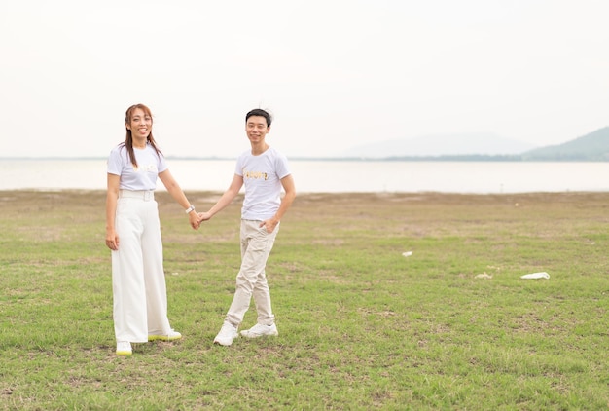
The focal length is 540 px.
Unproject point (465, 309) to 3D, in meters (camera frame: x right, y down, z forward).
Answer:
(2.34, 1.51, 7.83)

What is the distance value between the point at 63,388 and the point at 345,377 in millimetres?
2542

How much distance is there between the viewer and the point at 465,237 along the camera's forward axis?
16.5 m

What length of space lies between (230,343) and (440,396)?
2.40m

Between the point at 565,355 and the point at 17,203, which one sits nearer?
the point at 565,355

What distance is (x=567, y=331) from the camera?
670cm

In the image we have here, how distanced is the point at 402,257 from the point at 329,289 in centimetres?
393

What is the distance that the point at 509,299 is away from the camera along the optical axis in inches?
332

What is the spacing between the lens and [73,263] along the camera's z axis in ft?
37.8

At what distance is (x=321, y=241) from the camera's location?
1620 cm

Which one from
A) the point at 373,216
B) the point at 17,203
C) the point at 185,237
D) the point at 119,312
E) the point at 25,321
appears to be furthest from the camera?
the point at 17,203

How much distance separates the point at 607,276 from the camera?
10.2 meters

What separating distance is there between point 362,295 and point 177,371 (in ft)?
13.8

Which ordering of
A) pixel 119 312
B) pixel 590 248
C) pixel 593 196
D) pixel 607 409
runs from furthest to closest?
1. pixel 593 196
2. pixel 590 248
3. pixel 119 312
4. pixel 607 409

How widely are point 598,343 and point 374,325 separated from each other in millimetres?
2605

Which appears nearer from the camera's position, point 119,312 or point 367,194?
point 119,312

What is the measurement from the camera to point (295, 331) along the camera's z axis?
6.61 metres

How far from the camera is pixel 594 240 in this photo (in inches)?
592

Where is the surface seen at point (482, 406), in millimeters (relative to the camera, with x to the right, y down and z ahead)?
(1469, 1662, 4453)

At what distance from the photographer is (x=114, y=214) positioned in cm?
555

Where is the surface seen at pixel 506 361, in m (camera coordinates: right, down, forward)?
(2.04, 1.58, 5.44)

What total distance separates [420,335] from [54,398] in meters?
4.03

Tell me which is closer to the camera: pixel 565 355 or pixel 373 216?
pixel 565 355
